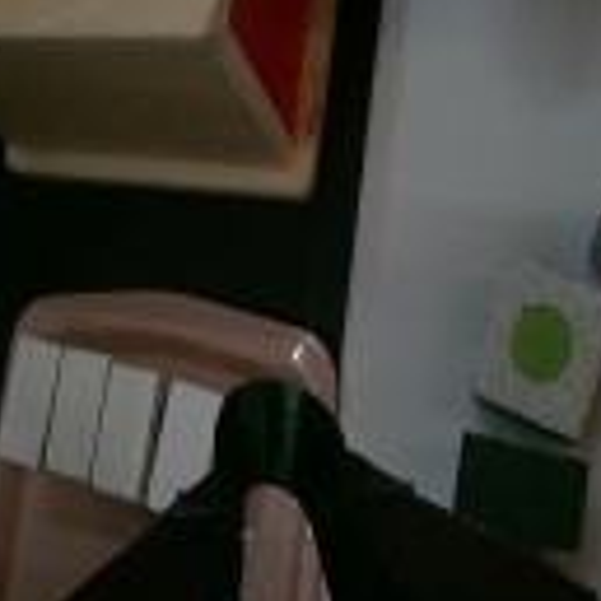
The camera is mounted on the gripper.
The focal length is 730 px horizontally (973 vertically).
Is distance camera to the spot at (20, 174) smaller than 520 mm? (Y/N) Y.
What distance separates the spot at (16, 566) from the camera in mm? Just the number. 294
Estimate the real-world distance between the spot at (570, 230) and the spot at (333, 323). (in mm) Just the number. 85
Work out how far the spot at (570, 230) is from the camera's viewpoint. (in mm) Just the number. 253
